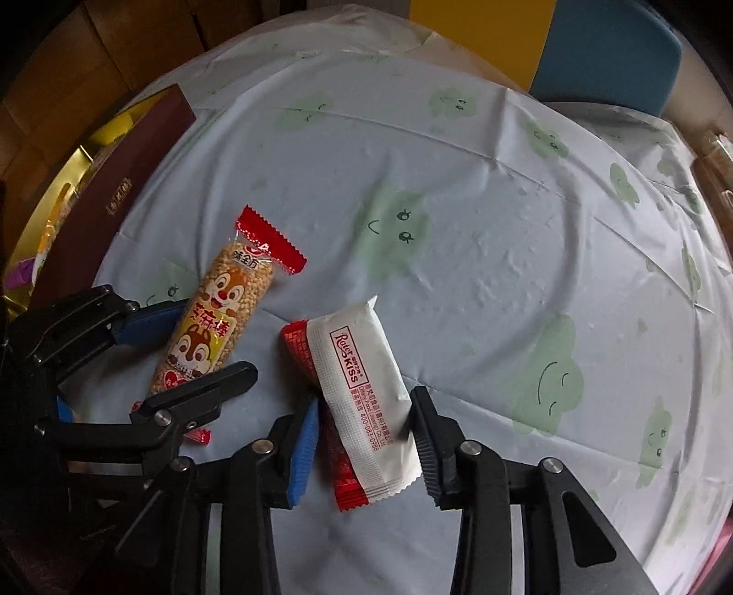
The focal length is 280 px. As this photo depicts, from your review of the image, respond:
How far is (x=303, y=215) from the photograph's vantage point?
153mm

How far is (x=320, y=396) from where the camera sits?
114mm

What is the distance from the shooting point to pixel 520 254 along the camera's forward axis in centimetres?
14.3

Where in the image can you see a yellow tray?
(83,160)

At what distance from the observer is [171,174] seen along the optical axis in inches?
6.74

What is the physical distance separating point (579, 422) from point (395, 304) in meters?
0.122

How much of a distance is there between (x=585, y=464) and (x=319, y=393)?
15.1cm

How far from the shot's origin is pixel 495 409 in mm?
119

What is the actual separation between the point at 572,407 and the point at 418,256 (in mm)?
120

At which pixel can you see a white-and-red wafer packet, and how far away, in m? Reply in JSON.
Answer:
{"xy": [362, 366], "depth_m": 0.107}

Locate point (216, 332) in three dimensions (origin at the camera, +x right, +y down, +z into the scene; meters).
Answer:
(-0.064, 0.005, 0.111)

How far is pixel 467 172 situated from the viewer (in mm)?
162

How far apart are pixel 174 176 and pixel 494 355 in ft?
0.853

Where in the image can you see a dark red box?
[133,151]

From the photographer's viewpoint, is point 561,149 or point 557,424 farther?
point 561,149

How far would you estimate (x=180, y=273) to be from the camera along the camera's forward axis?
14.4 cm

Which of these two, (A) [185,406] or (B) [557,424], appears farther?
(B) [557,424]

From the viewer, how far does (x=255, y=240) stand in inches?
4.86

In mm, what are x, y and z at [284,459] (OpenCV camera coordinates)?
(-23, 41, 73)

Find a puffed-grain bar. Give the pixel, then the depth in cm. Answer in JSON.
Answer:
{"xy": [220, 316], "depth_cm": 11.2}

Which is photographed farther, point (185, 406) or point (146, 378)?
point (146, 378)
